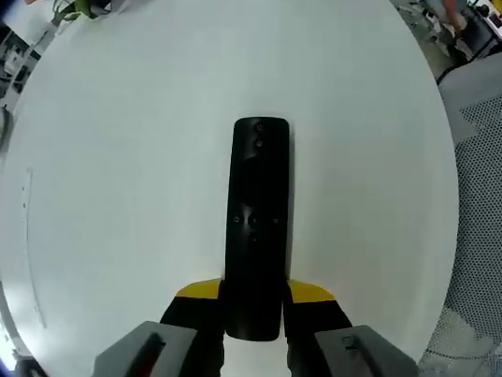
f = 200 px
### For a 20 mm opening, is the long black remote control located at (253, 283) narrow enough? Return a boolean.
false

